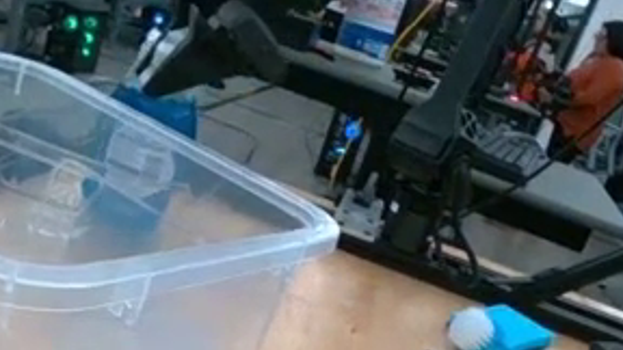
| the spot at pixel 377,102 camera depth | 124 cm |
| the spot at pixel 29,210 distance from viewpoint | 42 cm |
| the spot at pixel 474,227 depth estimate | 115 cm |
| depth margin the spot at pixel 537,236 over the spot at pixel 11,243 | 74 cm |
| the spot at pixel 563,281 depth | 74 cm |
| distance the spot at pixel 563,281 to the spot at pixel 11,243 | 56 cm |
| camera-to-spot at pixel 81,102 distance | 40 cm |
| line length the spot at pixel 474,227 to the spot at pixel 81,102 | 86 cm |
